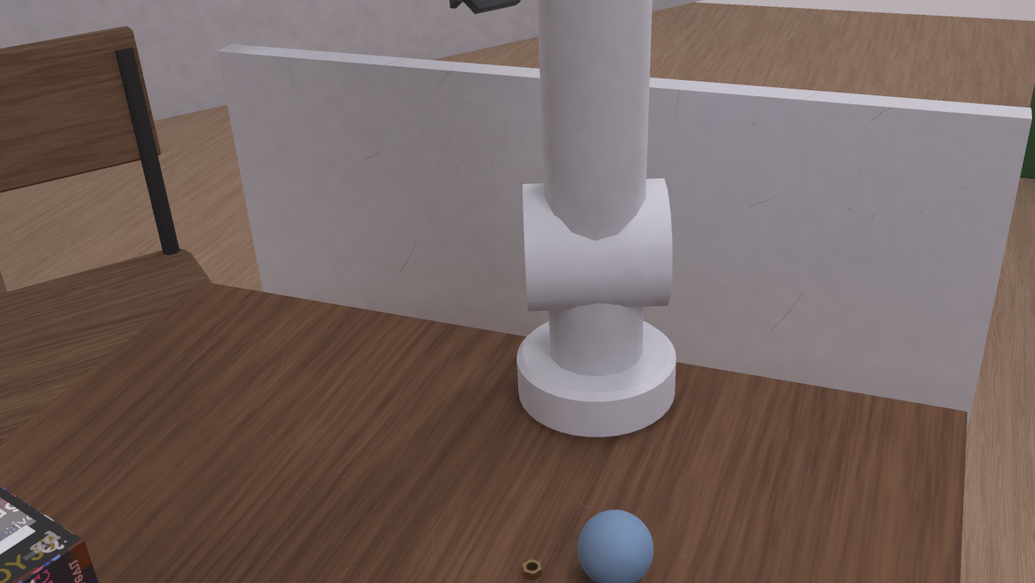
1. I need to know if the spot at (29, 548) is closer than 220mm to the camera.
no
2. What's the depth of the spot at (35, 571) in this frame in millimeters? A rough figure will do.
431mm
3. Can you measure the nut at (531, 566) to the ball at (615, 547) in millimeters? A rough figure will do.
58mm
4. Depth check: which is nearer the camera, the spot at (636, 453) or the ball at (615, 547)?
the ball at (615, 547)
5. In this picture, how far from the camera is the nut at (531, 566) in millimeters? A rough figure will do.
574mm
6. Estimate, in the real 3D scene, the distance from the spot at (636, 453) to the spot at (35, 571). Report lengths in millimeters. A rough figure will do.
351mm
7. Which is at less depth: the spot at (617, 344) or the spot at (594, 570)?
the spot at (594, 570)
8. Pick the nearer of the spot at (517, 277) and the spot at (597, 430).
the spot at (597, 430)
